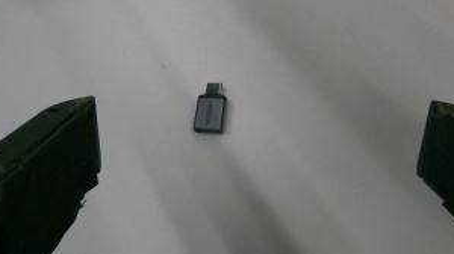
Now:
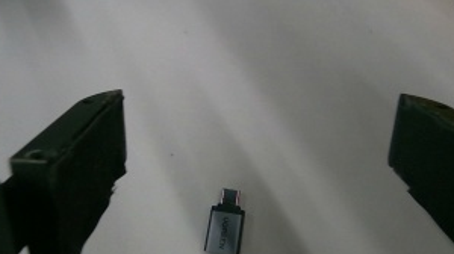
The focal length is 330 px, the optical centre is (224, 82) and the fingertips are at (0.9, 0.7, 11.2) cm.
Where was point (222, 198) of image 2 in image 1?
[205, 90]
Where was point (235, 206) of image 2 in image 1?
[217, 94]
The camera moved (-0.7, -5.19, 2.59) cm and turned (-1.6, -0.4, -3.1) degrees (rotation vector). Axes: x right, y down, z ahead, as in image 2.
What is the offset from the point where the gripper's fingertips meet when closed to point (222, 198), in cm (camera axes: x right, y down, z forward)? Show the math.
In image 1: (205, 90)
Lens distortion: small
Without the rotation = (205, 90) rotated by (1.6, 0.4, 3.1) degrees = (207, 80)
Parallax in y = 80 - 198 = -118 px
Pixels from centre = 80 - 82 = -2 px
Depth = (focal length · move down - pixels from centre · move ahead) / parallax = (330 · (-5.19) - (-2) · 2.59) / (-118) = (-1712.7 - (-5.18)) / (-118) = -1707.52 / (-118) = 14.5 cm
Right of the camera = (x - centre x) · depth / focal length = (222 - 224) · 14.5 / 330 = -0.1 cm
Down from the camera = (y - centre y) · depth / focal length = (198 - 82) · 14.5 / 330 = 5.1 cm
Offset = (right, down, depth) - fingertips = (-0.1, 5.1, 14.5) - (0.9, 0.7, 11.2) = (-1.0, 4.4, 3.3) cm
Between the fingers? no
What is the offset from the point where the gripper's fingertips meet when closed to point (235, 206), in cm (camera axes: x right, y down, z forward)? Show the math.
In image 1: (217, 94)
Lens distortion: small
Without the rotation = (217, 94) rotated by (1.6, 0.4, 3.1) degrees = (219, 84)
Parallax in y = 84 - 206 = -122 px
Pixels from centre = 84 - 82 = 2 px
Depth = (focal length · move down - pixels from centre · move ahead) / parallax = (330 · (-5.19) - 2 · 2.59) / (-122) = (-1712.7 - 5.18) / (-122) = -1717.88 / (-122) = 14.1 cm
Right of the camera = (x - centre x) · depth / focal length = (235 - 224) · 14.1 / 330 = 0.5 cm
Down from the camera = (y - centre y) · depth / focal length = (206 - 82) · 14.1 / 330 = 5.3 cm
Offset = (right, down, depth) - fingertips = (0.5, 5.3, 14.1) - (0.9, 0.7, 11.2) = (-0.4, 4.6, 2.9) cm
Between the fingers? no
